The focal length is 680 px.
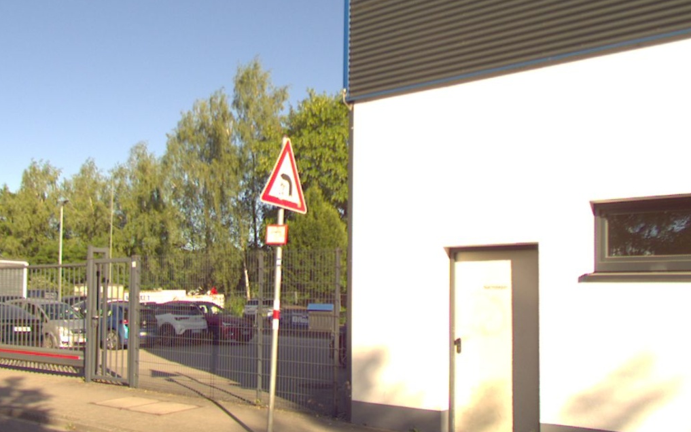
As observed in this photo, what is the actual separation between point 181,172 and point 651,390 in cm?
5377

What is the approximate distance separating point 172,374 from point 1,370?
3573 mm

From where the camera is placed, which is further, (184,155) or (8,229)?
(8,229)

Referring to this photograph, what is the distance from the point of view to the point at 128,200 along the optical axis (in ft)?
191

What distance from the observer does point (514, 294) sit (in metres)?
7.55

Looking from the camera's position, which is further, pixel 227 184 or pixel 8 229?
pixel 8 229

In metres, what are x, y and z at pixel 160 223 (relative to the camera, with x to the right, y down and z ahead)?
(-15.19, 0.55, 54.15)

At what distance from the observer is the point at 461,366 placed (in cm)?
776

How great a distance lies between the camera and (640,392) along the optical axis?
6.58 meters

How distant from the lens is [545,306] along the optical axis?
23.9ft

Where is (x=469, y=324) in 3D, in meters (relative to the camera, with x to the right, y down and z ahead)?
(1.35, 1.17, 7.76)

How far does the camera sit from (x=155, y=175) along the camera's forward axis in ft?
176

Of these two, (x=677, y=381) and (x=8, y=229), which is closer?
(x=677, y=381)

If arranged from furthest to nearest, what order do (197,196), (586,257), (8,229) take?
(8,229), (197,196), (586,257)

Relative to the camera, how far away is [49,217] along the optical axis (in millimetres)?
62444

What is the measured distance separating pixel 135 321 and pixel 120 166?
5306cm

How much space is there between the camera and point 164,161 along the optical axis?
5440 cm

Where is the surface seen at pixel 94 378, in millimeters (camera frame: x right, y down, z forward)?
(-4123, 2592, 10563)

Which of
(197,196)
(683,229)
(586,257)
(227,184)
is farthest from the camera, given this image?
(197,196)

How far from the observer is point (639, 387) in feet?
21.6

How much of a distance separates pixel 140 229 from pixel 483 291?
51.2 m

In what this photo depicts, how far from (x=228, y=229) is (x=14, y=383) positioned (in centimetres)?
4090

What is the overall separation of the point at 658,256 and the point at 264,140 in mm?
45392
